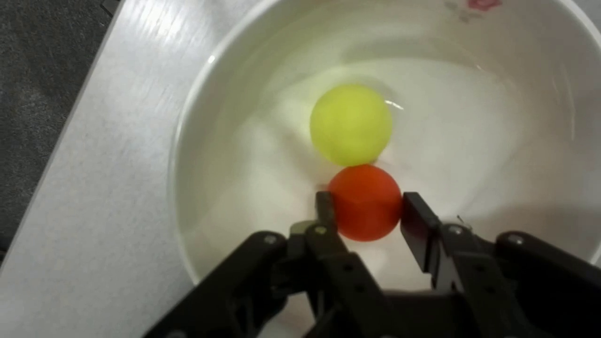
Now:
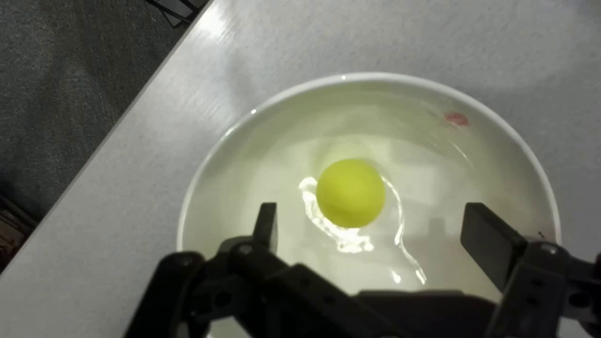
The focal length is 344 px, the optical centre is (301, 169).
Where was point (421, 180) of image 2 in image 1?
[438, 103]
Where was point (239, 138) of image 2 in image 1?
[221, 77]
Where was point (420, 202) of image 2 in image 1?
[441, 130]
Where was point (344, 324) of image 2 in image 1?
on the gripper
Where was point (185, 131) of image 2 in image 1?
[155, 104]
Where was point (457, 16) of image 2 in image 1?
out of view
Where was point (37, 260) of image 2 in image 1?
[16, 290]
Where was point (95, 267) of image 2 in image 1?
[85, 284]
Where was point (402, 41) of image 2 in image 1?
out of view
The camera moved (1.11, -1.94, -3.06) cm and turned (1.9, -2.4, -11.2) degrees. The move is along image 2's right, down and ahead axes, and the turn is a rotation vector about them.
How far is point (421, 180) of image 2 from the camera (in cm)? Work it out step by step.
Same point in image 1: (438, 103)
Lens distortion: small
Corrected for the turn = (438, 103) rotated by (-1.9, 2.4, 11.2) degrees = (464, 143)
Disparity in x = 464 - 421 = 43 px
Pixels from centre = 464 - 301 = 163 px
Depth = (focal length * move right - pixels from centre * move ahead) / disparity = (344 * 1.11 - 163 * (-3.06)) / 43 = (381.84 - (-498.78)) / 43 = 880.62 / 43 = 20.5 cm
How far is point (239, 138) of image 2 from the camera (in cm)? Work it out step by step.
Same point in image 1: (221, 77)
Lens distortion: small
Corrected for the turn = (221, 77) rotated by (-1.9, 2.4, 11.2) degrees = (254, 78)
Disparity in y = 78 - 138 = -60 px
Pixels from centre = 78 - 169 = -91 px
Depth = (focal length * move down - pixels from centre * move ahead) / disparity = (344 * (-1.94) - (-91) * (-3.06)) / (-60) = (-667.36 - 278.46) / (-60) = -945.82 / (-60) = 15.8 cm
